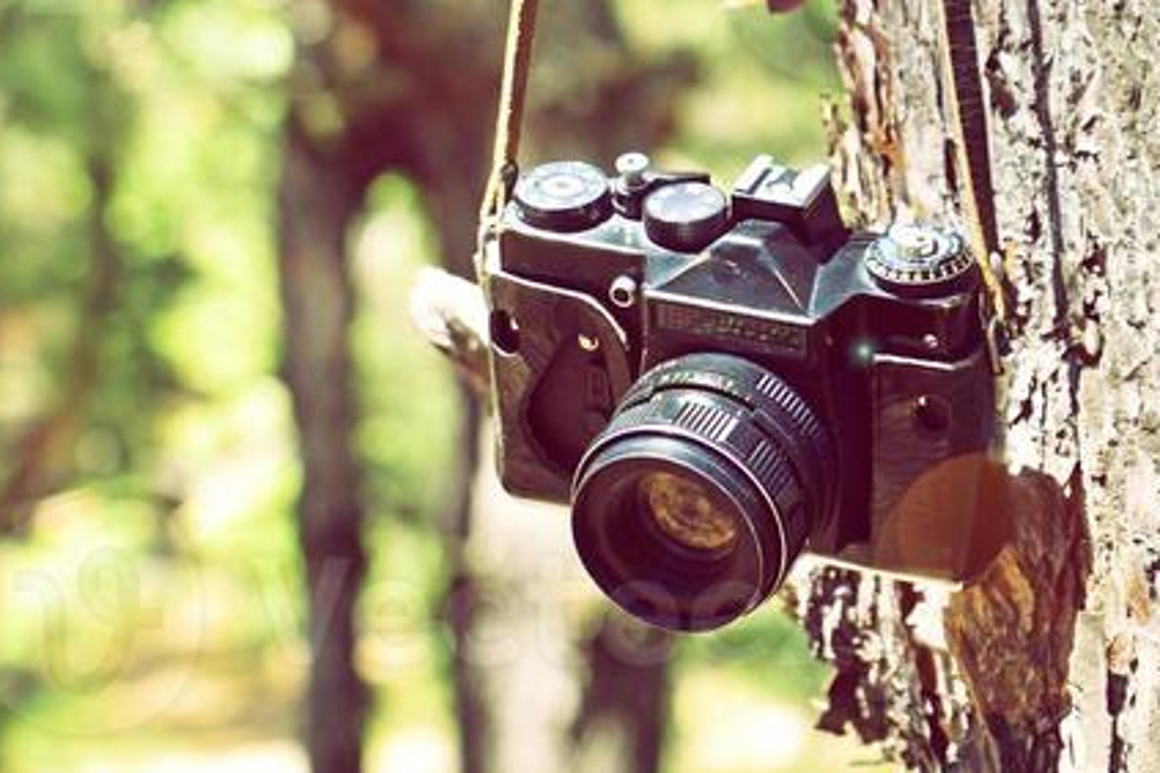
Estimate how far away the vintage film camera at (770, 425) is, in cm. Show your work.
Opposite edges: (491, 396), (995, 396)
Real size ~ 24.8 cm
Size in pixels = 995 - 491 = 504 px
Focal length ~ 2580 px
Depth = focal length * real size / size in pixels = 2580 * 24.8 / 504 = 127.0 cm
